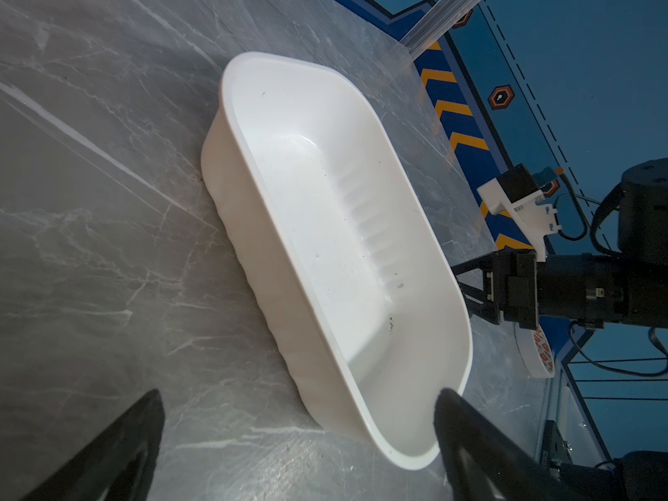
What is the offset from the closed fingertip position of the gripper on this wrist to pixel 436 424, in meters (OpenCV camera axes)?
(0.046, 0.007, 0.008)

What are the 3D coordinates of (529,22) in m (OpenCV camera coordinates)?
(0.379, -0.418, 0.589)

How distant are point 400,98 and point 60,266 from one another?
1.759 ft

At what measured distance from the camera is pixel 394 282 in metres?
0.288

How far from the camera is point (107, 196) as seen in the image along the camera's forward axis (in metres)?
0.140

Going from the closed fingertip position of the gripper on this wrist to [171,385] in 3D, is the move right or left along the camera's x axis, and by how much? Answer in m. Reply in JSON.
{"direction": "left", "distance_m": 0.073}

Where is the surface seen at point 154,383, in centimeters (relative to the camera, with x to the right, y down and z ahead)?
(-9.0, 6.2, 13.2)

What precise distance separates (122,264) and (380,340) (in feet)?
0.700

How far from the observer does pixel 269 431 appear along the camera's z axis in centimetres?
16.7

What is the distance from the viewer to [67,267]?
0.120 meters

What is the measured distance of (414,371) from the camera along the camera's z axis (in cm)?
24.0

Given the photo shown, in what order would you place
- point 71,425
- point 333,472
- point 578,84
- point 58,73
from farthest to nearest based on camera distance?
point 578,84 → point 333,472 → point 58,73 → point 71,425

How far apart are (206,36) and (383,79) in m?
0.342

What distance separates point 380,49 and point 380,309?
0.478 metres

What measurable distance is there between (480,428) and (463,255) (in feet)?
1.448

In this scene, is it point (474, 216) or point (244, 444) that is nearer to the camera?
point (244, 444)

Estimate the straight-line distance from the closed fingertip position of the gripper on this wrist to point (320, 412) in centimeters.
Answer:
8.8

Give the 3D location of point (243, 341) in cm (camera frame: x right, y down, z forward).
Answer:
(-5.7, 5.3, 17.1)

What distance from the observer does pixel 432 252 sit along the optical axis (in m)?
0.262

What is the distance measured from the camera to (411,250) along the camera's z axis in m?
0.271

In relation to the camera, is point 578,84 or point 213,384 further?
point 578,84

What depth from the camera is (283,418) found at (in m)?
0.176

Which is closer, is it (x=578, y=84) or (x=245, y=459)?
(x=245, y=459)

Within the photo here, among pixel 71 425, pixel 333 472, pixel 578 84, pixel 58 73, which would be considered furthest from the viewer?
pixel 578 84

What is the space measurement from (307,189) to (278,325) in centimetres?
12.9

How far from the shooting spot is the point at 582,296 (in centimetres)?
27.9

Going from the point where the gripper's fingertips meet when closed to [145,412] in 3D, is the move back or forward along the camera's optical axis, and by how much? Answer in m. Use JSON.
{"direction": "back", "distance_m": 0.018}
